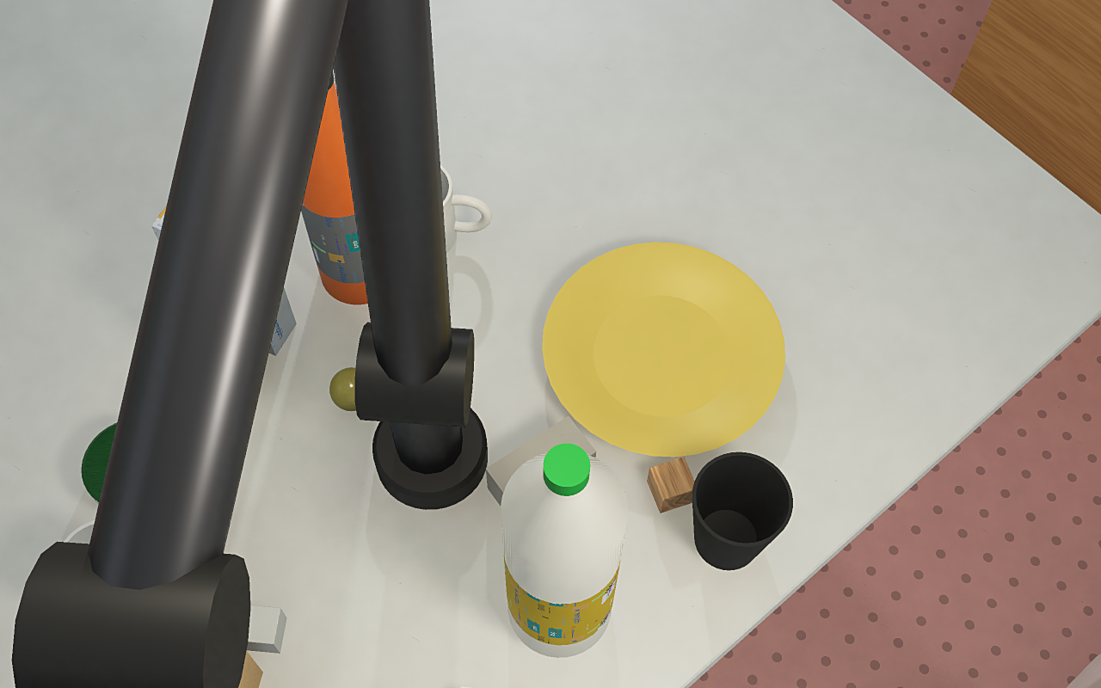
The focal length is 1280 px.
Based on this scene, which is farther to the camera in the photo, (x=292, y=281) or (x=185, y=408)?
(x=292, y=281)

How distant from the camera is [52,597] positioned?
0.56 meters

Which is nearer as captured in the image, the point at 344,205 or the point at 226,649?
the point at 226,649

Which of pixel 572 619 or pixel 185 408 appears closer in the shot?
pixel 185 408

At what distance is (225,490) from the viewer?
0.58 meters

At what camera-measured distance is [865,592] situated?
1.86m

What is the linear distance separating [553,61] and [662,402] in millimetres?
416

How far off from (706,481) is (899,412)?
0.748ft

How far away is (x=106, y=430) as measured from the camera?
44.14 inches

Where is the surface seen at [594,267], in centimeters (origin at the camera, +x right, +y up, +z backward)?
(4.2, 7.3, -122.0)

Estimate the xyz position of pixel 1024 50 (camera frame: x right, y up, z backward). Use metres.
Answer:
(0.747, 0.463, -2.018)

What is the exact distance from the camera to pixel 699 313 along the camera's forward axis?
47.92 inches

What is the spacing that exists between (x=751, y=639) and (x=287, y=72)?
143.3 cm

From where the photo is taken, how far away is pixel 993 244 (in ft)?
4.14

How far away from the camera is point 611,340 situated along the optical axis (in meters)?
1.20

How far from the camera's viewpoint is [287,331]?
119.9 cm

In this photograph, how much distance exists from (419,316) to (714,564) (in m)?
0.37

